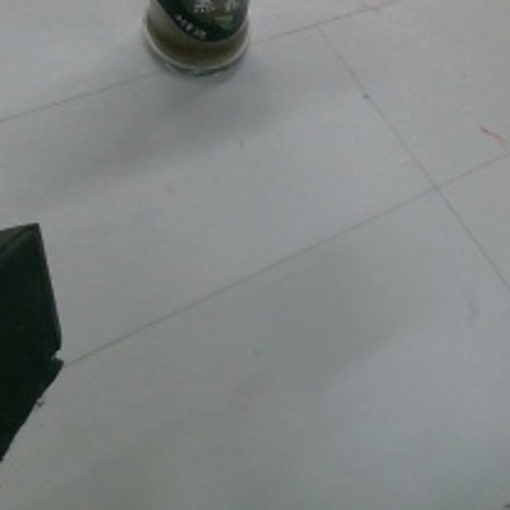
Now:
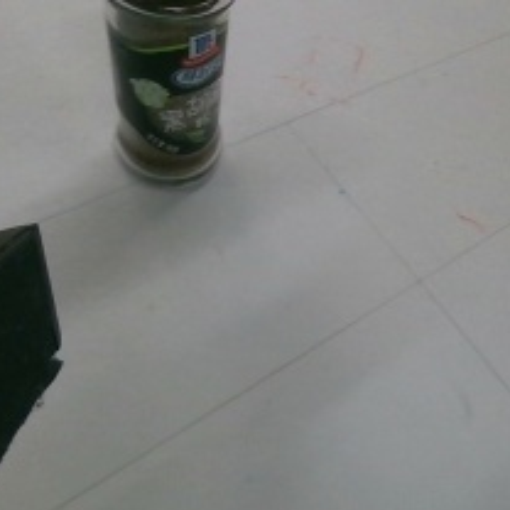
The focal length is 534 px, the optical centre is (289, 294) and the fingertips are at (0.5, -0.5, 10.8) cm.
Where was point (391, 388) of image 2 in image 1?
[399, 285]
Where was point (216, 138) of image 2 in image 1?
[244, 30]
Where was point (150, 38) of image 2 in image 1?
out of view
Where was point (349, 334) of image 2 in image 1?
[362, 231]
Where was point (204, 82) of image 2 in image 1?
out of view
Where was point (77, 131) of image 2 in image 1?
[105, 16]
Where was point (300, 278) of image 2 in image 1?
[318, 175]
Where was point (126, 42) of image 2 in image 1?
out of view
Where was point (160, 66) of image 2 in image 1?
out of view
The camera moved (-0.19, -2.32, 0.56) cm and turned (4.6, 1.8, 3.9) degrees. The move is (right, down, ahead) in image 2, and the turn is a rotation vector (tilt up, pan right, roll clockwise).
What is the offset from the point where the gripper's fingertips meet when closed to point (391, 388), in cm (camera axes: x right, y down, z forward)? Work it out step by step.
Match in image 1: (399, 285)
Lens distortion: small
Corrected for the turn = (399, 285) rotated by (-4.6, -1.8, -3.9) degrees = (382, 321)
Shift in y = 321 − 388 = -67 px
Pixels from centre = 321 − 294 = 27 px
Depth = (focal length × move down − pixels from centre × move ahead) ÷ shift = (534 × (-2.32) − 27 × 0.56) ÷ (-67) = (-1238.88 − 15.12) ÷ (-67) = -1254 ÷ (-67) = 18.7 cm
Right of the camera = (x − centre x) × depth ÷ focal length = (391 − 289) × 18.7 ÷ 534 = 3.6 cm
Down from the camera = (y − centre y) × depth ÷ focal length = (388 − 294) × 18.7 ÷ 534 = 3.3 cm
From the fingertips = (right, down, depth) − fingertips = (3.6, 3.3, 18.7) − (0.5, -0.5, 10.8) = (3.1, 3.8, 7.9) cm
Is that point where the fingertips would close? no
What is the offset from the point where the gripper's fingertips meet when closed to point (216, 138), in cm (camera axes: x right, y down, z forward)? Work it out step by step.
Match in image 1: (244, 30)
Lens distortion: small
Corrected for the turn = (244, 30) rotated by (-4.6, -1.8, -3.9) degrees = (213, 85)
Shift in y = 85 − 138 = -53 px
Pixels from centre = 85 − 294 = -209 px
Depth = (focal length × move down − pixels from centre × move ahead) ÷ shift = (534 × (-2.32) − (-209) × 0.56) ÷ (-53) = (-1238.88 − (-117.04)) ÷ (-53) = -1121.84 ÷ (-53) = 21.2 cm
Right of the camera = (x − centre x) × depth ÷ focal length = (216 − 289) × 21.2 ÷ 534 = -2.9 cm
Down from the camera = (y − centre y) × depth ÷ focal length = (138 − 294) × 21.2 ÷ 534 = -6.2 cm
From the fingertips = (right, down, depth) − fingertips = (-2.9, -6.2, 21.2) − (0.5, -0.5, 10.8) = (-3.4, -5.7, 10.4) cm
Is that point where the fingertips would close? no
